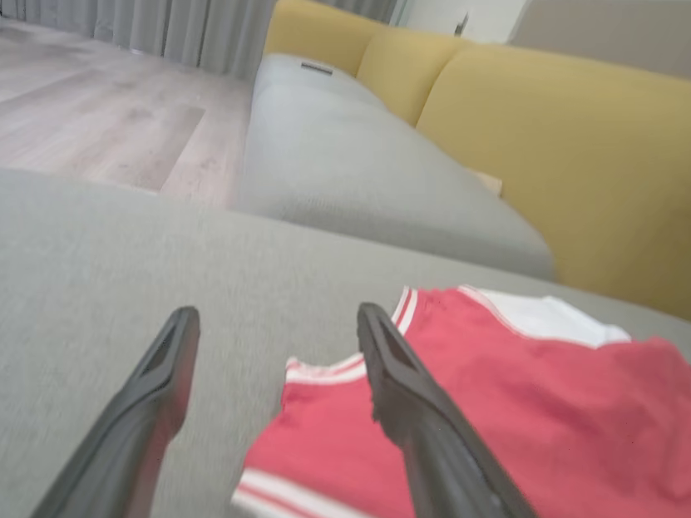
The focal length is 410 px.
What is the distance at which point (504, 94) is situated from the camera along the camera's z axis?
1.216m

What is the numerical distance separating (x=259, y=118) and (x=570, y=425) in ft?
3.835

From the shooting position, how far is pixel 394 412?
0.273 ft

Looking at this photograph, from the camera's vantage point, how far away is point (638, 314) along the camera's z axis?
568mm

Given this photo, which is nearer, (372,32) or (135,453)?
(135,453)

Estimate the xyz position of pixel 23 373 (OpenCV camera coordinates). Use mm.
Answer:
(-163, 58, 178)

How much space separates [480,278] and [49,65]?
2.652 metres

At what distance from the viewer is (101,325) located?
22.1 centimetres

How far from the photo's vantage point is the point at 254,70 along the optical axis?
11.415 ft

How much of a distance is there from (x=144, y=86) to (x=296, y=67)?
104.3cm

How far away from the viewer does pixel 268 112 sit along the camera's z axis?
1163mm

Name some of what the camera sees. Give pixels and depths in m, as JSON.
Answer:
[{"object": "garment", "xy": [518, 430], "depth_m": 0.228}]

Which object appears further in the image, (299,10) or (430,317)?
(299,10)

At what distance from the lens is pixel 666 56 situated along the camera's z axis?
1.165 m

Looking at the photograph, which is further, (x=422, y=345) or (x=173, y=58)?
(x=173, y=58)

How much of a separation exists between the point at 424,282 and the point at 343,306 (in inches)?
4.69

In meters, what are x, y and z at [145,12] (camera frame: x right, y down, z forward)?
(-1.587, -1.988, 3.097)

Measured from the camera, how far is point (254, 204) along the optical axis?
2.481 ft
